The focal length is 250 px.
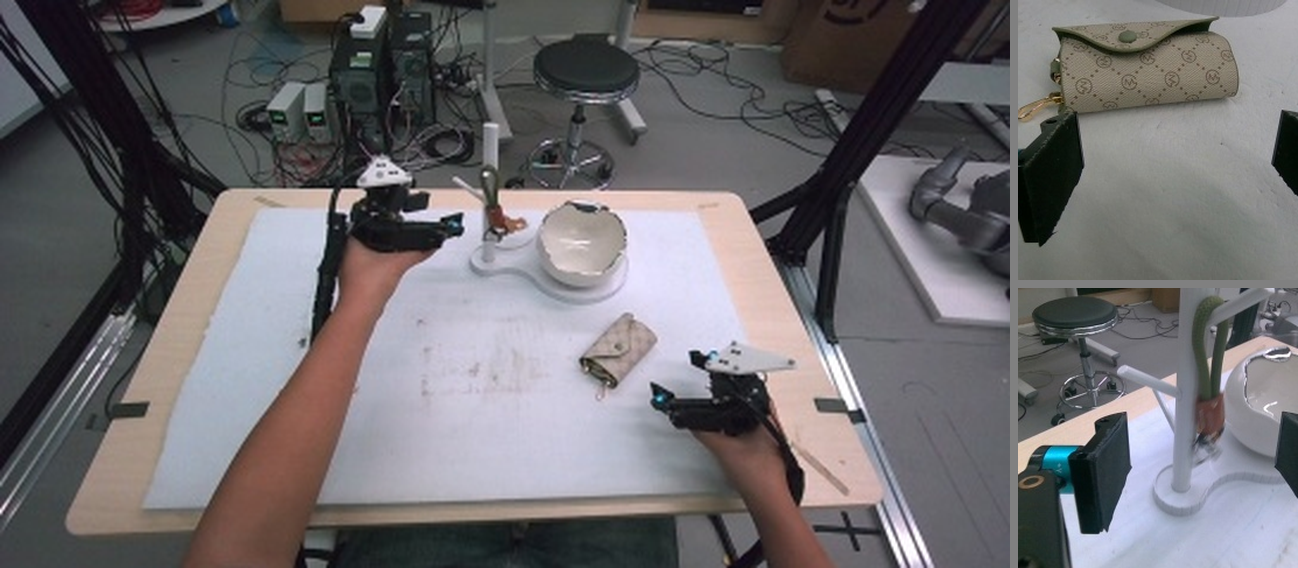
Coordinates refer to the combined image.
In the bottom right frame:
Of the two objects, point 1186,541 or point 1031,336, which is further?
point 1031,336

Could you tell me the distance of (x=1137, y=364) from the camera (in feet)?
5.458

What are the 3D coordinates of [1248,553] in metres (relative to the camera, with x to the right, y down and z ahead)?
(0.084, 0.117, 0.228)

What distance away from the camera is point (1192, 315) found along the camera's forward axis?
0.151m

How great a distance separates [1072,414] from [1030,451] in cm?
98.7

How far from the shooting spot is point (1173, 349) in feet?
5.997

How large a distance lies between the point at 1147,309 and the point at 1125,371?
2506mm

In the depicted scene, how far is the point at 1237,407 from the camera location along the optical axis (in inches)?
10.19

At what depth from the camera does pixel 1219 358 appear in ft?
0.563

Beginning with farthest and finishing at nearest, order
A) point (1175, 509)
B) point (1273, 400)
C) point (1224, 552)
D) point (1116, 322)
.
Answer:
1. point (1116, 322)
2. point (1273, 400)
3. point (1175, 509)
4. point (1224, 552)

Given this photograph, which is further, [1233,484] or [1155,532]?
[1233,484]

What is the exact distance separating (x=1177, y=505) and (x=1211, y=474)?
0.055 meters

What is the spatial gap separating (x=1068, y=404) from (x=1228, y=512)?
117.0cm

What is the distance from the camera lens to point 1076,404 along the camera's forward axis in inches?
52.49

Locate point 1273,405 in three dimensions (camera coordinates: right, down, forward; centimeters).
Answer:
(15.4, -3.1, 32.7)

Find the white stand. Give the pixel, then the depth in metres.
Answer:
[1185, 398], 0.186 metres

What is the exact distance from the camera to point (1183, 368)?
17.3cm

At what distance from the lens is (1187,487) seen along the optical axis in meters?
0.259
